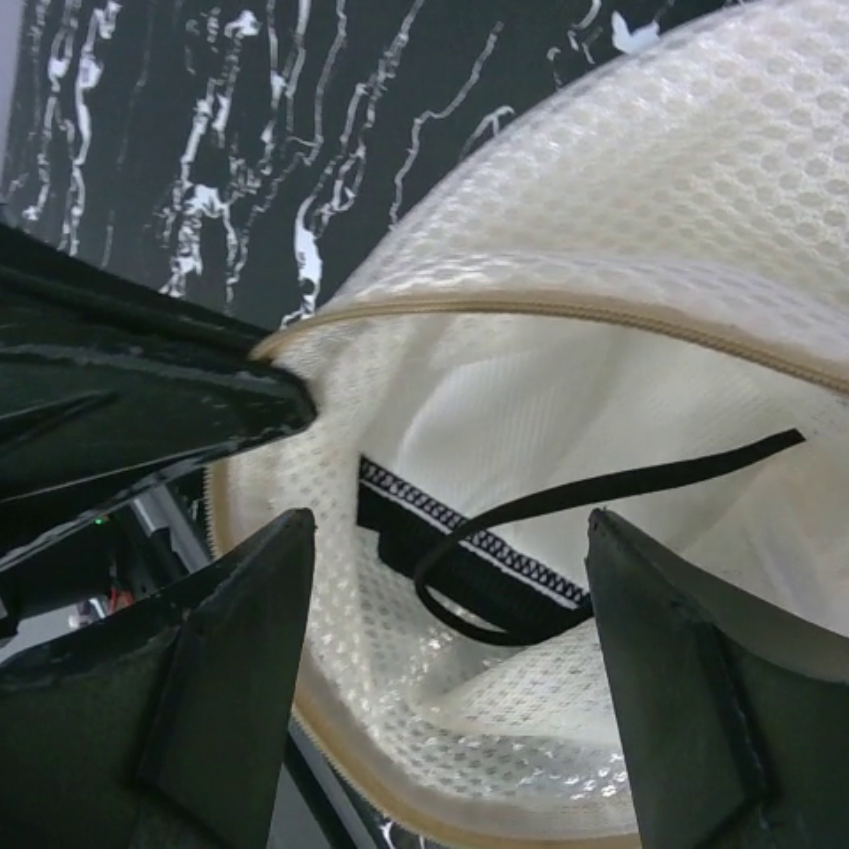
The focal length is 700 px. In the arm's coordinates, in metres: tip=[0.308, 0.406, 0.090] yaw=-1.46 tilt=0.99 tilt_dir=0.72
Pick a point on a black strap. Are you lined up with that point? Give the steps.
Black strap: at (637, 481)
Spot straight below the gripper: (493, 508)
Error right in the image ≈ 0.024 m
Error up in the image ≈ 0.006 m
Image right, in the arm's axes = (cos(yaw), sin(yaw)) = (cos(-1.46), sin(-1.46)) = (0.111, -0.994)
Image up, in the arm's axes = (-sin(yaw), cos(yaw)) = (0.994, 0.111)
Move = error right × image right + error up × image up = 0.024 × (0.111, -0.994) + 0.006 × (0.994, 0.111) = (0.009, -0.023) m
Target = tip + move = (0.308, 0.406) + (0.009, -0.023) = (0.317, 0.383) m
Length of the move = √(0.009² + (-0.023)²) = 0.025 m
Lined up (within 0.02 m)? 0.025 ≥ 0.02, so no
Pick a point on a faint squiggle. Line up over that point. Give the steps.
Faint squiggle: at (425, 115)
Spot straight below the gripper: (493, 508)
Error right in the image ≈ -0.071 m
Error up in the image ≈ 0.116 m
Image right, in the arm's axes = (cos(yaw), sin(yaw)) = (cos(-1.46), sin(-1.46)) = (0.111, -0.994)
Image up, in the arm's axes = (-sin(yaw), cos(yaw)) = (0.994, 0.111)
Move = error right × image right + error up × image up = -0.071 × (0.111, -0.994) + 0.116 × (0.994, 0.111) = (0.107, 0.083) m
Target = tip + move = (0.308, 0.406) + (0.107, 0.083) = (0.415, 0.489) m
Length of the move = √(0.107² + 0.083²) = 0.135 m
Lined up already (within 0.02 m)? 0.135 ≥ 0.02, so no
